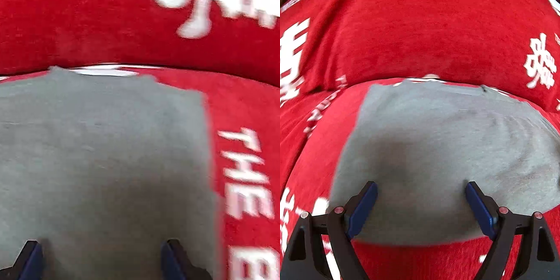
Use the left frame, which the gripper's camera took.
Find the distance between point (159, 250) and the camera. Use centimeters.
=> Around 12.4cm.
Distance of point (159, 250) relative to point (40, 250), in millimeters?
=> Around 61mm.
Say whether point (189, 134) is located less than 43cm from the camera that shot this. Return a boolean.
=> True
